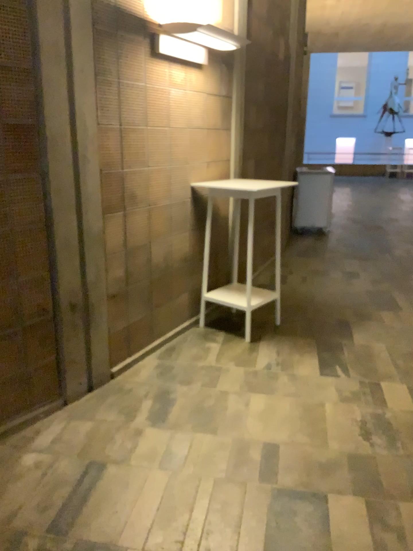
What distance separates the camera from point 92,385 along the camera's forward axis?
2.83 meters

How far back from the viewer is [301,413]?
2.62m

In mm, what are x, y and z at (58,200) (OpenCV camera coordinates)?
(-771, -361, 2410)

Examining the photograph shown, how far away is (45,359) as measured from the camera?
2.54 m

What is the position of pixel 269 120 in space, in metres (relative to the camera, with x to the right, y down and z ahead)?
(0.66, -1.54, 4.78)

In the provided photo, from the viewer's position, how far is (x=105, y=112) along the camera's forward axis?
2.60 meters

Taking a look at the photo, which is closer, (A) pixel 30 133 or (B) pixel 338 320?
(A) pixel 30 133

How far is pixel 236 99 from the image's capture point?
4078mm

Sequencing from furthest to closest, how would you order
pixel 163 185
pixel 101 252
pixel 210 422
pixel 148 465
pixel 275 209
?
pixel 275 209, pixel 163 185, pixel 101 252, pixel 210 422, pixel 148 465

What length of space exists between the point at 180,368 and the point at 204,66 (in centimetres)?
220

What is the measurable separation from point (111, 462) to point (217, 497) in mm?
543

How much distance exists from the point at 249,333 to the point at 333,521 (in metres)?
1.78

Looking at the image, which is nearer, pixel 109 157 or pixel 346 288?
pixel 109 157

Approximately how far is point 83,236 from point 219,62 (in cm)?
197

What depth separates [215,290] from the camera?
3.81 meters

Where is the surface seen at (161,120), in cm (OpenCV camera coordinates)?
(-29, -99, 306)

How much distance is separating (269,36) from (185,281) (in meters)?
2.67

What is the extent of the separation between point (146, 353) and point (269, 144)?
2677 mm

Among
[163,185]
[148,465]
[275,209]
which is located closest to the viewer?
[148,465]

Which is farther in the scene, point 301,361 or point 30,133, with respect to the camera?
point 301,361

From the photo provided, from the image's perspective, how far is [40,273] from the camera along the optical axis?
2422mm

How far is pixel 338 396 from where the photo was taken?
280 centimetres

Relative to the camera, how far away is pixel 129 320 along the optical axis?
3.07 m
